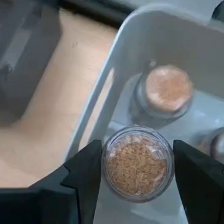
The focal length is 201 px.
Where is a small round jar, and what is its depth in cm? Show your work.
Location: (137, 163)
Endpoints: (137, 126), (137, 202)
Apparent span = 202 - 126 = 76 px
Physical span ~ 3.5 cm
Depth = focal length * physical span / apparent span = 201 * 3.5 / 76 = 9.3 cm
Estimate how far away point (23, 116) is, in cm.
18.6
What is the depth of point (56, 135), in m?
0.18
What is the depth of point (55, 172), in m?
0.07
